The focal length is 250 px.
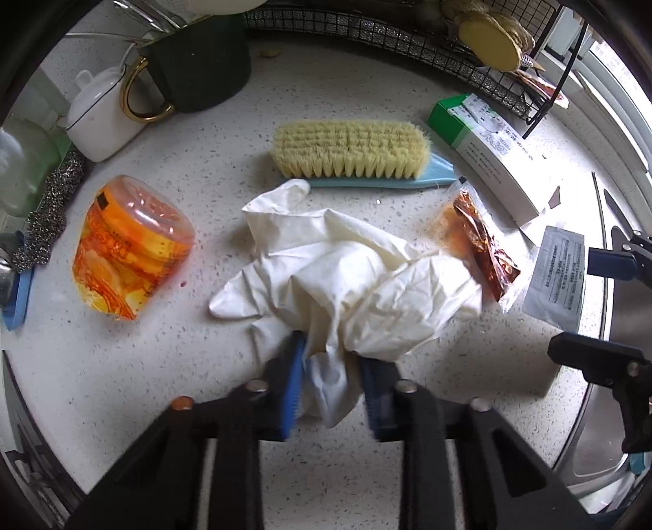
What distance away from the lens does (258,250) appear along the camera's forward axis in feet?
0.41

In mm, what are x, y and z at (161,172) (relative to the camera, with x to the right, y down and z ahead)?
(-122, -75, 144)

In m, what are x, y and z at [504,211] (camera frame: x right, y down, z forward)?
(0.124, -0.043, 0.138)

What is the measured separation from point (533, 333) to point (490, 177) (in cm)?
11.0

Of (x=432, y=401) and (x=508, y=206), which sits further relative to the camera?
(x=508, y=206)

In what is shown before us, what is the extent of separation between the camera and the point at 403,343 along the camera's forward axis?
87mm

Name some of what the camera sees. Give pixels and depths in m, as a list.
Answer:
- scrub brush (354, 155): 0.118 m
- orange plastic cup (126, 252): 0.078 m
- gloves (414, 299): 0.087 m

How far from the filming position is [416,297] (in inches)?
3.45

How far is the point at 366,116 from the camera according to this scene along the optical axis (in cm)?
15.4

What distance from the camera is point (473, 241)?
0.12 metres

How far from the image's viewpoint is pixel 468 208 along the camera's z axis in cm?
13.0

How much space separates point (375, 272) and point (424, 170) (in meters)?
0.07

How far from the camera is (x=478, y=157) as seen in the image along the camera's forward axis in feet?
0.44

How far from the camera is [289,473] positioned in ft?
0.34

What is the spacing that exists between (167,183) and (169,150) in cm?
3.5

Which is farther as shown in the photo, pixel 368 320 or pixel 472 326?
pixel 472 326

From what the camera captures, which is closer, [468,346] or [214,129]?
[468,346]

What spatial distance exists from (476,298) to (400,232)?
0.06 metres
